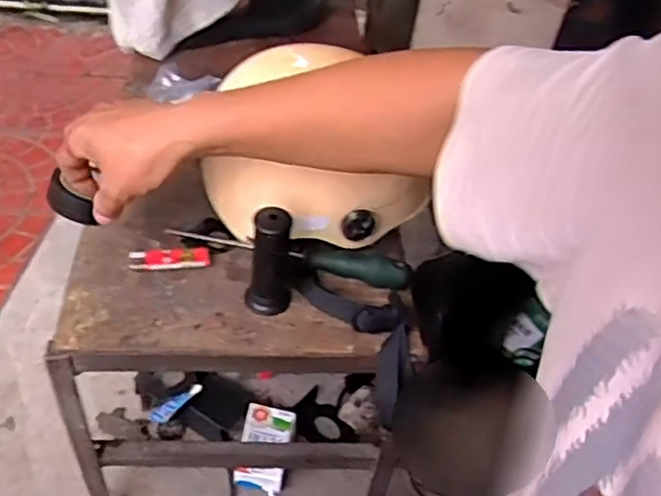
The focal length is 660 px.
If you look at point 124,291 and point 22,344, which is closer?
point 124,291

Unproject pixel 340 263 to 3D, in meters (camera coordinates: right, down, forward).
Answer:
(0.010, 0.016, 0.675)

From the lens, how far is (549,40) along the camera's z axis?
44.72 inches

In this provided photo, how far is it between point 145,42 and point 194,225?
1.136 ft

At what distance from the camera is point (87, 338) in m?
0.60

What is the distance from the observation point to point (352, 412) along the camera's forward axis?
954 mm

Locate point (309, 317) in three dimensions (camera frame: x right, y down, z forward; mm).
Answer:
(-21, 68, 644)

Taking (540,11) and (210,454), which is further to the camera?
(540,11)

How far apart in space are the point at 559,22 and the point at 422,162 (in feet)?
2.52

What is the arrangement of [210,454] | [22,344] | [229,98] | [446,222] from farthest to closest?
[22,344] → [210,454] → [229,98] → [446,222]

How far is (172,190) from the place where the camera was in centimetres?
74.4

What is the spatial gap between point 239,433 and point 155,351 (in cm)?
38.2

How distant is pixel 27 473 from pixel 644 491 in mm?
830

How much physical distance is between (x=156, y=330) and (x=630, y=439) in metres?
0.44

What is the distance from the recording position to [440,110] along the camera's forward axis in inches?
18.07

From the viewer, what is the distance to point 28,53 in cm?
162.4

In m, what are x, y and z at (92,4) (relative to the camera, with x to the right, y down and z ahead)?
(-0.642, -0.656, 1.763)

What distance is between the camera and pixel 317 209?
0.66m

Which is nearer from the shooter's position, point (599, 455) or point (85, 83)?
point (599, 455)

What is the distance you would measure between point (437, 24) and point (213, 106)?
72.6 cm

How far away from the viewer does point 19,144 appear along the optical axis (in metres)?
1.36

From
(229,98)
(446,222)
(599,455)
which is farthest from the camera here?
(229,98)

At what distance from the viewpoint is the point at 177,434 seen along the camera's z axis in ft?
3.10
